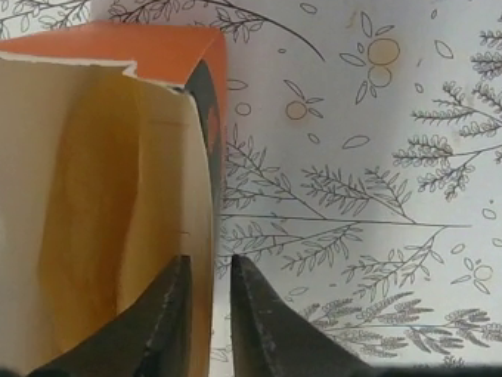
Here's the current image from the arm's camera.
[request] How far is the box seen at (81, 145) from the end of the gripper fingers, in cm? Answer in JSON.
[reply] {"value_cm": 7.1}
